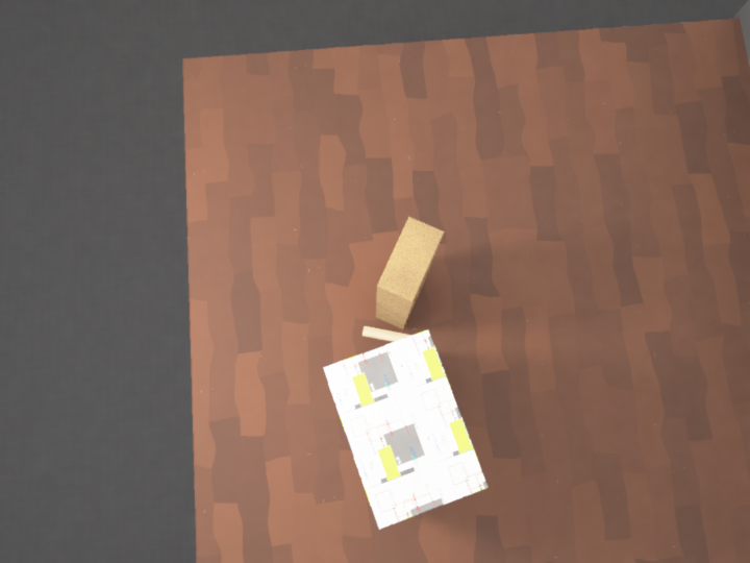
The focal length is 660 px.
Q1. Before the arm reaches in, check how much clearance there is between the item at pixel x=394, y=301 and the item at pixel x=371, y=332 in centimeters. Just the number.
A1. 0.7

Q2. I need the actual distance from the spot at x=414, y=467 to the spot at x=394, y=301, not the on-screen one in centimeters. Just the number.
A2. 18.2

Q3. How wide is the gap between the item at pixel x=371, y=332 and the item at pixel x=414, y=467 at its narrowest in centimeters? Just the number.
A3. 0.8

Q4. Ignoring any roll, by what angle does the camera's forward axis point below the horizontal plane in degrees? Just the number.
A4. 79

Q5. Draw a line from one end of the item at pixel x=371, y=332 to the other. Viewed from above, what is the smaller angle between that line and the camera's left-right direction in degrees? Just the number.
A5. 11

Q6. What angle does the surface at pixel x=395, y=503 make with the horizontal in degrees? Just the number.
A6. 0

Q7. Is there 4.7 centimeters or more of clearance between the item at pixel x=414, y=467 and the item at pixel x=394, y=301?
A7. no

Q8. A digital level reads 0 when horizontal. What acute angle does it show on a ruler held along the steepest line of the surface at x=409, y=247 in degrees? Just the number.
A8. 0

